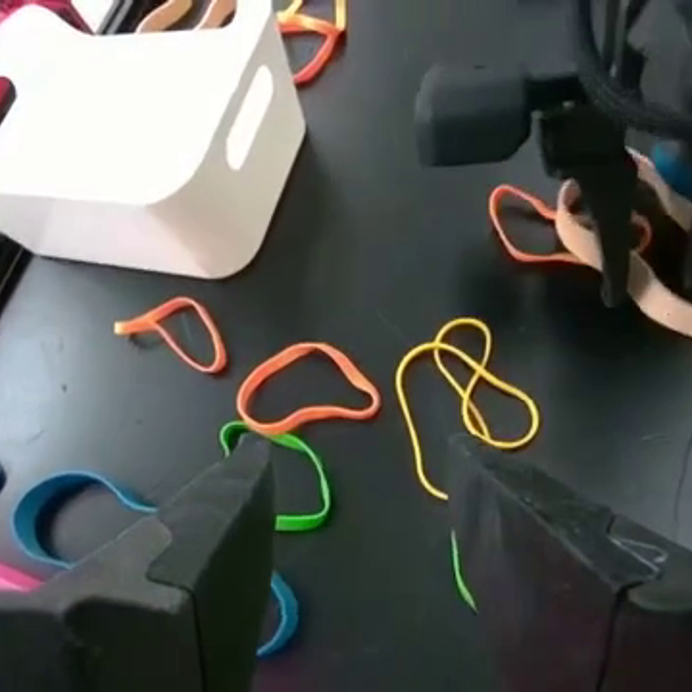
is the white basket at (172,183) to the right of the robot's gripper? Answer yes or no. no
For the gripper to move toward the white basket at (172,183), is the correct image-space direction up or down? up
